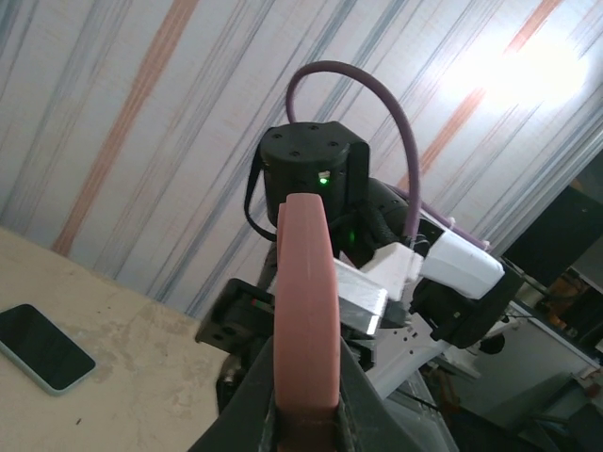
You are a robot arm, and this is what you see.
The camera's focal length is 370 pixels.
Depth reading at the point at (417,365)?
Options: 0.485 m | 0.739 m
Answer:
0.485 m
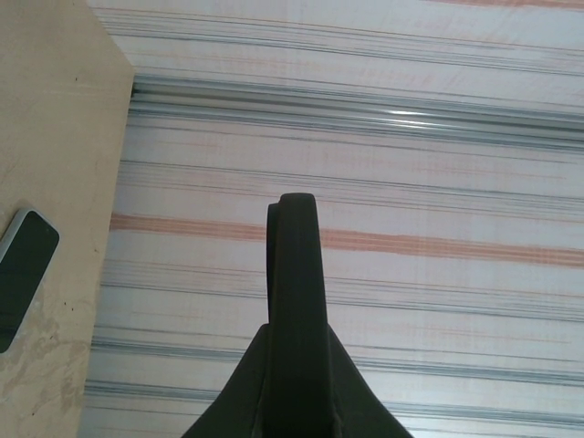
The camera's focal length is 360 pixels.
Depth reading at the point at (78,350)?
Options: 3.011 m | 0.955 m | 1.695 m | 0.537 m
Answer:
0.537 m
